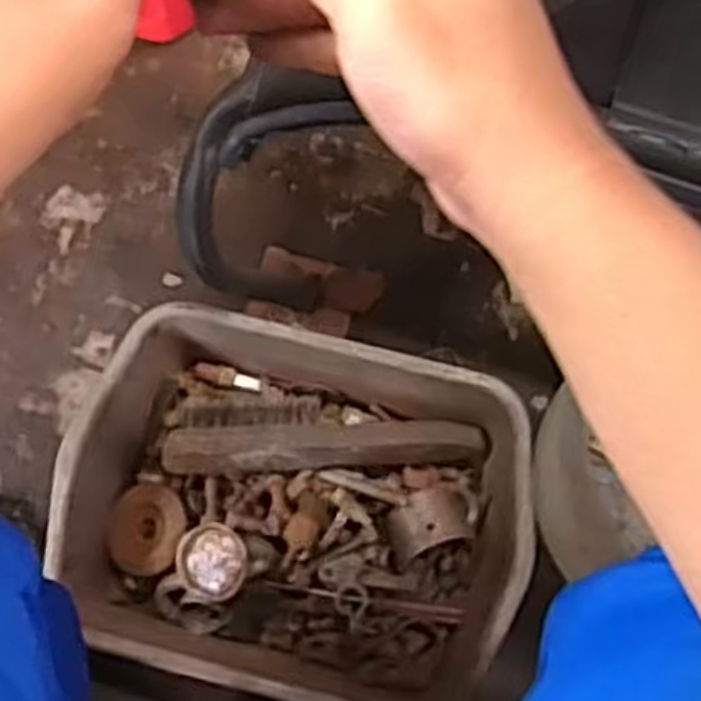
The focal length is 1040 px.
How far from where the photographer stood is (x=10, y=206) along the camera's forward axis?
0.96 m

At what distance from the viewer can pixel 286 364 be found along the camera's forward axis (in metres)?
0.83

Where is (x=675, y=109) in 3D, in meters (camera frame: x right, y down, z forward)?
(0.200, -0.148, 0.631)

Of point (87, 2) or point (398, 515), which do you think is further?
point (398, 515)

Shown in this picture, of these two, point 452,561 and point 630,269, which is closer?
point 630,269

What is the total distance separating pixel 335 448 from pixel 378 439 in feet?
0.12

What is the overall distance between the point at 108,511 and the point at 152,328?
0.494 feet

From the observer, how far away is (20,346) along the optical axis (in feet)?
3.07

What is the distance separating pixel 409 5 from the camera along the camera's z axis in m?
0.29

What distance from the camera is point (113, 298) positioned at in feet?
3.11

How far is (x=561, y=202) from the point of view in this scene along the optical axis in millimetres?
291

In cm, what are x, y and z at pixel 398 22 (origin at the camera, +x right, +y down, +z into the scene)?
(1.4, -9.4, 29.0)

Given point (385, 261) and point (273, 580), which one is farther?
point (385, 261)

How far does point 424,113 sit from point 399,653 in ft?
1.99

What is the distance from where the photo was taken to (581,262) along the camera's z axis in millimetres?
295

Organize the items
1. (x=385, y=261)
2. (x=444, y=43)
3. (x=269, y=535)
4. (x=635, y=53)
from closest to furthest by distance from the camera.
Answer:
1. (x=444, y=43)
2. (x=635, y=53)
3. (x=269, y=535)
4. (x=385, y=261)

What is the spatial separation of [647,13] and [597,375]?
0.38 m

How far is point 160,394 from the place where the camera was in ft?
2.85

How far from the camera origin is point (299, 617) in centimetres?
83.4

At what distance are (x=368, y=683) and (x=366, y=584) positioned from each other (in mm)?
76

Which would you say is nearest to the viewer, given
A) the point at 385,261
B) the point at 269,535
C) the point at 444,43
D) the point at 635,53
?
the point at 444,43

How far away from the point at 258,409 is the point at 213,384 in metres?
0.06

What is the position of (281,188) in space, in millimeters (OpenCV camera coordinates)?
(-65, -151, 961)
